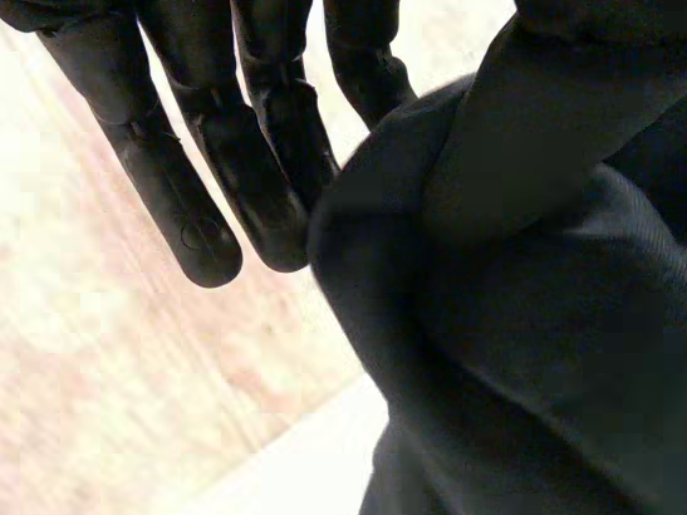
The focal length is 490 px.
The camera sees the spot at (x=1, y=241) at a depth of 59.2 cm.
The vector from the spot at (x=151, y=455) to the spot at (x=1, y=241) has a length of 32.5 cm.
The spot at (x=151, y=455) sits 63.5 cm from the camera.
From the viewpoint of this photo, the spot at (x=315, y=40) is 80.0 cm away.
